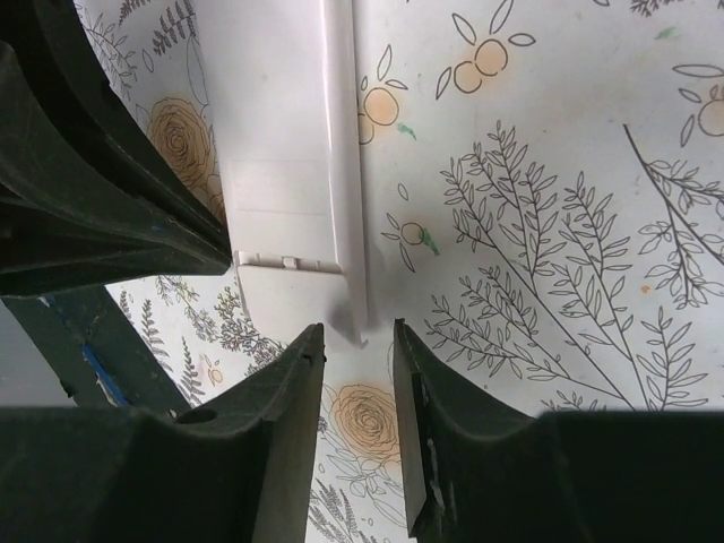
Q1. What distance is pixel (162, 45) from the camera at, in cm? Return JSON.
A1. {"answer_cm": 17.8}

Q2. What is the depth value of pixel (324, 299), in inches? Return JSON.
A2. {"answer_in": 6.3}

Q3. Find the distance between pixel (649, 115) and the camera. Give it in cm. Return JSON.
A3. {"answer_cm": 11.2}

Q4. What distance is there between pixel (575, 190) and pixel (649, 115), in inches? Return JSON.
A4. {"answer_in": 1.0}

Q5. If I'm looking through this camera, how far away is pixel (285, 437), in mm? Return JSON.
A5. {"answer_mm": 77}

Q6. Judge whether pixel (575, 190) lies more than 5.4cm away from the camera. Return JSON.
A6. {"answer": true}

